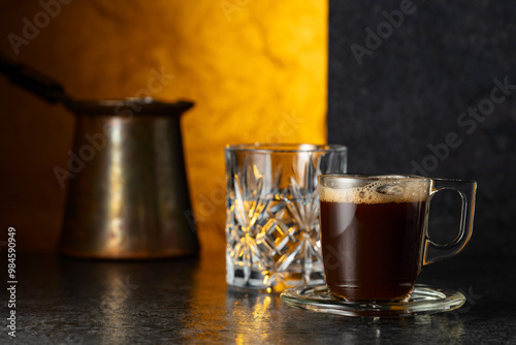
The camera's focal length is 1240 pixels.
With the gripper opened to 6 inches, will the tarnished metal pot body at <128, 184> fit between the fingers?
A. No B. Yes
B.
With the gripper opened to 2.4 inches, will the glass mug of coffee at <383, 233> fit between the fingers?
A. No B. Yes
A.
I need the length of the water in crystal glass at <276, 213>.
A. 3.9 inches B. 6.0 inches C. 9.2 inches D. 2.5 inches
A.
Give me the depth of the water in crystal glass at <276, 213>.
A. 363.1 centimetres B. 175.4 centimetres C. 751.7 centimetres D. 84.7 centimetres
D.
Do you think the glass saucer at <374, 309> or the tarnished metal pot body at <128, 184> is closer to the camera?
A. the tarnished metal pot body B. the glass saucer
B.
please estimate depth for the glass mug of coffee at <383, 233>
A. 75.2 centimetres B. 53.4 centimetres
A.
